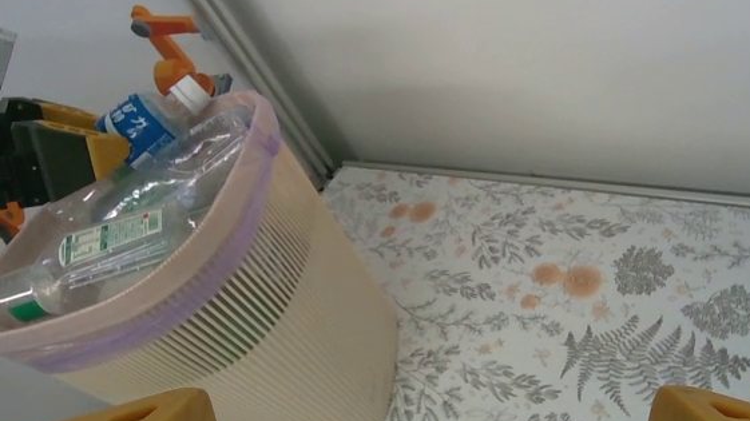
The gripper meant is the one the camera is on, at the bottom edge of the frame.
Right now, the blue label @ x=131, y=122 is 44.4 cm from the gripper tips.
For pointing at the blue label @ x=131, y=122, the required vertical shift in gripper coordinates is down.
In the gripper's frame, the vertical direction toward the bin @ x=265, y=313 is down.
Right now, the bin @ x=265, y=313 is 33.0 cm from the gripper tips.
